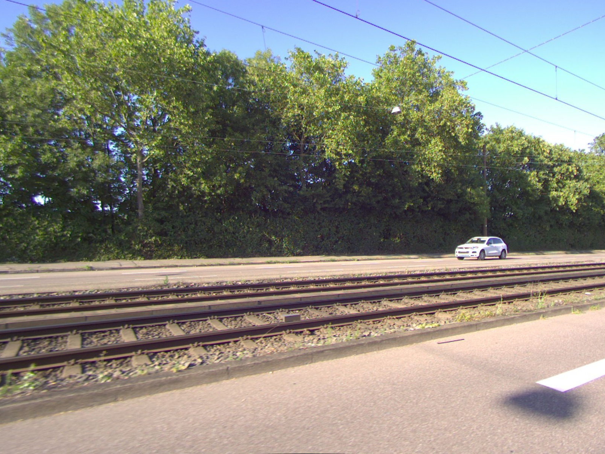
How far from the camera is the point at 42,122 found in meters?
20.3

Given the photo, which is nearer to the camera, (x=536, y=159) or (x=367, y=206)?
(x=367, y=206)

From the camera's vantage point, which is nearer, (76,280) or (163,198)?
(76,280)

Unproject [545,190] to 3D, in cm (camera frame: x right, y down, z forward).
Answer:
(3168, -459, 4793)

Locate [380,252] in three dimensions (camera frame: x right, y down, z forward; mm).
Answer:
(6750, 2083, 32112)

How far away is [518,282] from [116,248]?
68.3 feet

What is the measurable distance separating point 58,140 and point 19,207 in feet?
17.8

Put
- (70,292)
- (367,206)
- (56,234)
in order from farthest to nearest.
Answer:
(367,206)
(56,234)
(70,292)

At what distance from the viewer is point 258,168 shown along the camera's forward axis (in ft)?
86.1

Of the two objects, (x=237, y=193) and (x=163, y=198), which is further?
(x=237, y=193)

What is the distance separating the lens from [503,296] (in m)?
8.46

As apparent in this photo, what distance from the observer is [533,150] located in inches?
1892

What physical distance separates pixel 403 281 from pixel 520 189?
42946 millimetres

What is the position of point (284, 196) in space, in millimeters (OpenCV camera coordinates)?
(-1392, -2303, 28999)

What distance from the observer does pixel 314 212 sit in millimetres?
29963

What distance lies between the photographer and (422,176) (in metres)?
32.6

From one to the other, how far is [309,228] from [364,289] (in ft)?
67.4

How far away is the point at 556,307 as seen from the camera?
7.04 meters

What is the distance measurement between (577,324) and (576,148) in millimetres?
70176

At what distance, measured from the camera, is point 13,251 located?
1980 centimetres

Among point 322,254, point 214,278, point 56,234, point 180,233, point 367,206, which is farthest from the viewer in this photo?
point 367,206

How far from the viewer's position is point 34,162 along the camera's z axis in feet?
68.8

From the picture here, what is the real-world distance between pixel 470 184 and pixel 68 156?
36.1 meters
